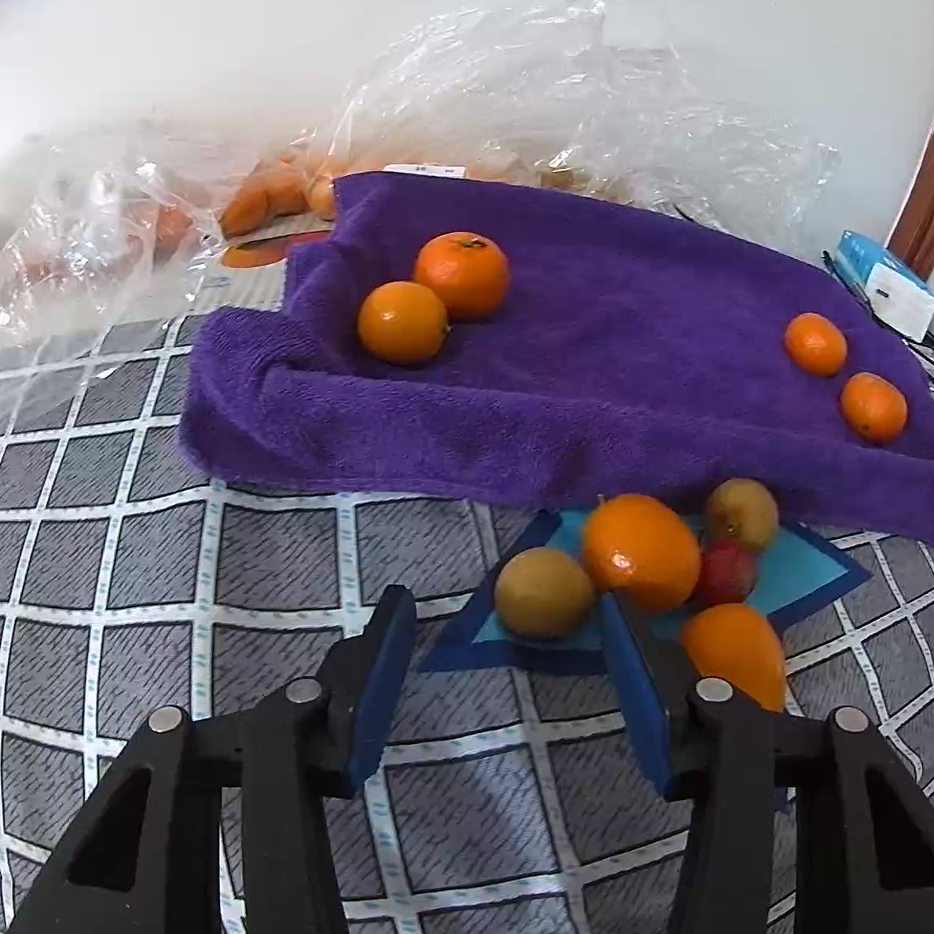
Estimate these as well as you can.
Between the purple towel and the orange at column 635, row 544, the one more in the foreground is the orange.
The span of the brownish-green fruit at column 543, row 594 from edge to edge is 1.0 inches.
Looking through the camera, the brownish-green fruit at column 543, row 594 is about 4.6 inches away.
